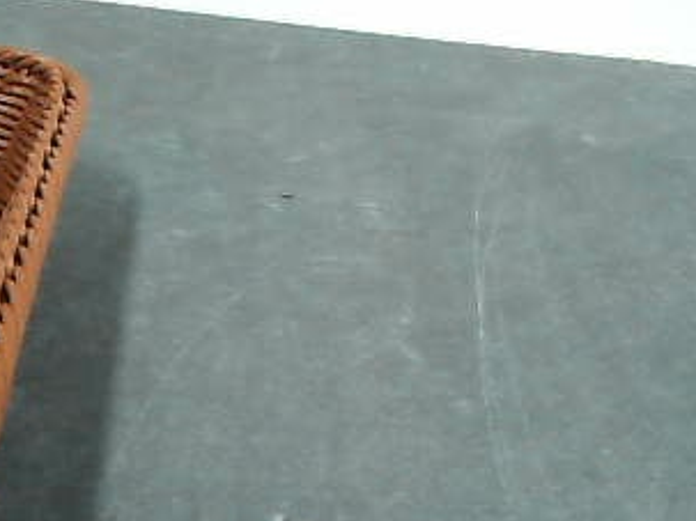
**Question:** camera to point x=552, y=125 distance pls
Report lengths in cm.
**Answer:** 64.3 centimetres

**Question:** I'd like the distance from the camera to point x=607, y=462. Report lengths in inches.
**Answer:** 14.0 inches

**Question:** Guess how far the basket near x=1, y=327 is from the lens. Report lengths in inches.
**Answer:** 10.3 inches

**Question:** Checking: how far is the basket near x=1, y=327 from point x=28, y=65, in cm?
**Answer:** 18.7 centimetres

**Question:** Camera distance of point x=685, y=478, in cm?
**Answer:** 35.5 centimetres

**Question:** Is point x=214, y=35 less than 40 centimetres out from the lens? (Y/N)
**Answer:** N

